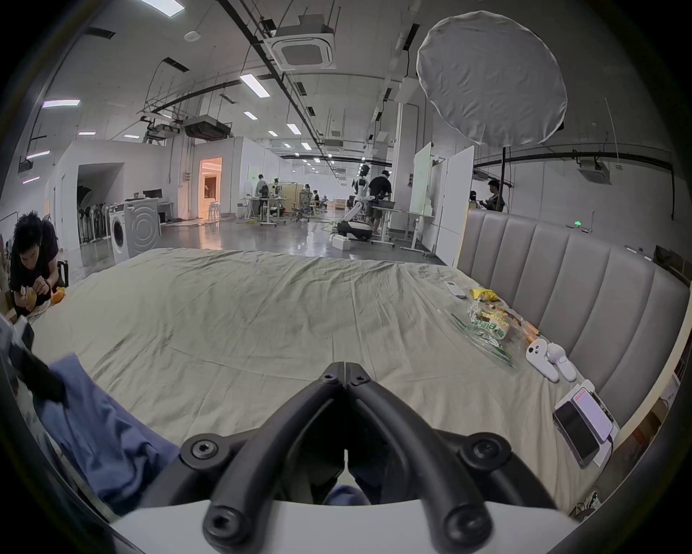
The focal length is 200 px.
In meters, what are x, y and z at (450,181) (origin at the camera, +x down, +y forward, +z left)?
(-1.529, 2.775, -1.669)

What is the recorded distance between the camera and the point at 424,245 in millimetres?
3994

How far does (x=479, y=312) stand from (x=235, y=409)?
615 mm

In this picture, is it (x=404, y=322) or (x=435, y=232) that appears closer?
(x=404, y=322)

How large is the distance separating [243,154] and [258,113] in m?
1.708

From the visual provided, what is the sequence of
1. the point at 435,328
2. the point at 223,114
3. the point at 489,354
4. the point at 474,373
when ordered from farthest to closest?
the point at 223,114 > the point at 435,328 > the point at 489,354 > the point at 474,373

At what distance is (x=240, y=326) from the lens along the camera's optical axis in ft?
1.400

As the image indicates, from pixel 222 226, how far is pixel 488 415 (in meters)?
6.199

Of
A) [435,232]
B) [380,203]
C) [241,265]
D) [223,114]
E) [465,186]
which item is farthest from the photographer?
[223,114]

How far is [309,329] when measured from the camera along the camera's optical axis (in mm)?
460

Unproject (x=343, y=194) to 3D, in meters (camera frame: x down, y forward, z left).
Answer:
(-2.955, 6.912, 0.096)

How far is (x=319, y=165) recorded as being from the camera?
674.8 centimetres

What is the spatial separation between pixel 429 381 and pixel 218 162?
8388mm

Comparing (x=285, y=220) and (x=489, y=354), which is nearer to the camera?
(x=489, y=354)

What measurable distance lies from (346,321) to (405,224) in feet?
16.965

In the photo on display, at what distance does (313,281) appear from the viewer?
726mm

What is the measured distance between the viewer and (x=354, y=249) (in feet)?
11.345

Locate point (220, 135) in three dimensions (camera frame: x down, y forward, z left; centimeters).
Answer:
(-495.4, 510.9, 437.8)

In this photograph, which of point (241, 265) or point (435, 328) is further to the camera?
point (241, 265)

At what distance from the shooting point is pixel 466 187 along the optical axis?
2.235m

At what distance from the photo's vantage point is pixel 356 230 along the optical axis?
399.1 centimetres

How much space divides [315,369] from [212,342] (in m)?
0.230

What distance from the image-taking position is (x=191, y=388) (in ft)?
0.795
